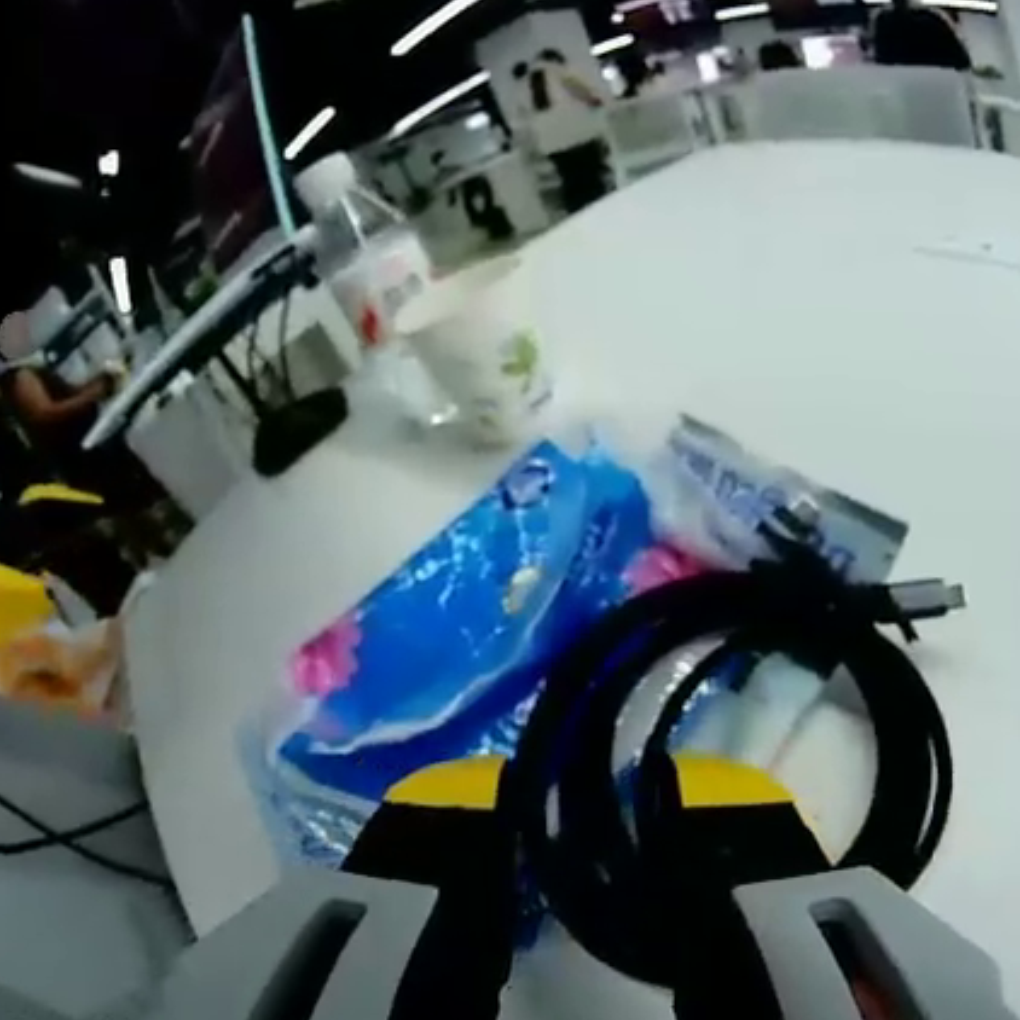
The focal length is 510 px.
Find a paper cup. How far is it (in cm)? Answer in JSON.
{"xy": [467, 329], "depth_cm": 20.2}
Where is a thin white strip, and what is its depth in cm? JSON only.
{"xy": [300, 141], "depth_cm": 326.7}
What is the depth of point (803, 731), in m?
0.117
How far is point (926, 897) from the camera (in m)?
0.074
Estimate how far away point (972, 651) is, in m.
0.108
